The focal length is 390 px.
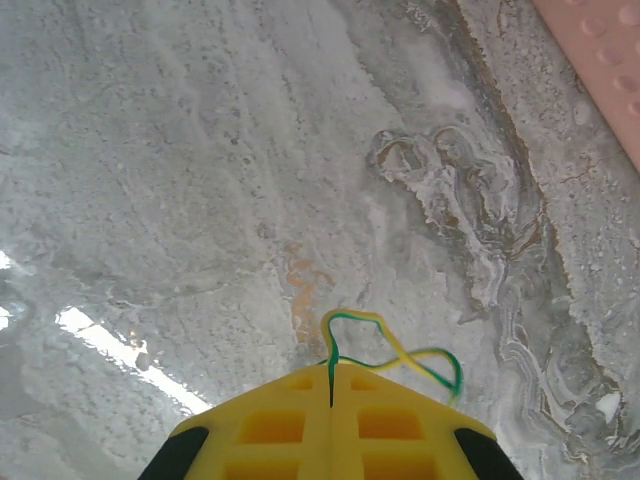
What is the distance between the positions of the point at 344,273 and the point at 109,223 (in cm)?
9.2

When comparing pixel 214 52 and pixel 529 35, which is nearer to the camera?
pixel 214 52

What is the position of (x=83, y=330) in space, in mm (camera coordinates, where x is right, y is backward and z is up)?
(-88, -142, -33)

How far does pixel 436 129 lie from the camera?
16.6 cm

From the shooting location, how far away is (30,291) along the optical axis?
134 mm

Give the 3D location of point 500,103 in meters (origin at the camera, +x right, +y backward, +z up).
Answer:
(0.078, -0.172, 0.061)

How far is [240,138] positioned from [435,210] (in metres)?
0.089

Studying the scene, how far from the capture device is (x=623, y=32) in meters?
0.141

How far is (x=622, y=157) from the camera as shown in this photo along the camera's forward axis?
20.0 centimetres

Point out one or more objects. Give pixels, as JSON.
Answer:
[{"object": "cable", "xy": [400, 350]}]

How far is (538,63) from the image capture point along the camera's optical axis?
17.4 cm

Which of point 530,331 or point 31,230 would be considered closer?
point 31,230

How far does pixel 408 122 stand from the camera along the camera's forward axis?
162mm

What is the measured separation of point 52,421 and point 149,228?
8.2 centimetres

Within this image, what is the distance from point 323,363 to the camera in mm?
176

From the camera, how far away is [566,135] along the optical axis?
18.7cm

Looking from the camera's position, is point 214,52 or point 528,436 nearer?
point 214,52

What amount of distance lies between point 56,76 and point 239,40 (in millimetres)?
60
